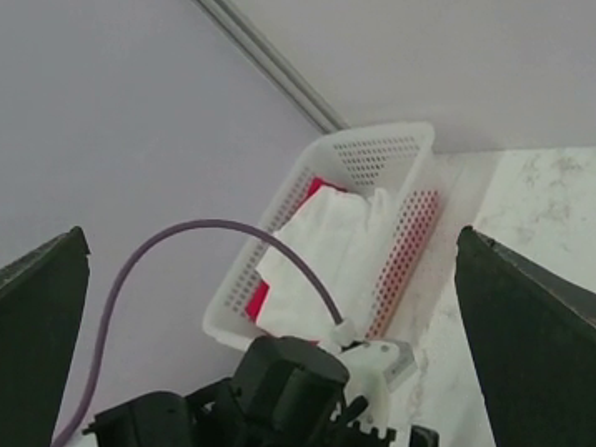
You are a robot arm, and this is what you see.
[request] What distance separates pixel (363, 434) from the camera? Report lengths in centimetres. Roughly is fine.
[reply] 48 centimeters
[request] Report the depth value at pixel (470, 22). Report lengths in centimetres. Roughly is fine.
[reply] 69 centimeters
[request] How far is pixel (34, 153) from me, looking through this camera? Report lengths in centimetres. Roughly is fine.
[reply] 78 centimeters
[request] Roughly how far is pixel (432, 181) from pixel (470, 22) in the actual scene? Report lengths in centimetres. Roughly is fine.
[reply] 24 centimeters
[request] Judge whether pixel (515, 138) lies more than 40 centimeters away from the camera. Return a boolean.
[reply] true
[request] Give the depth of pixel (183, 63) relative to the camera. Report lengths in centimetres. Roughly is fine.
[reply] 89 centimeters
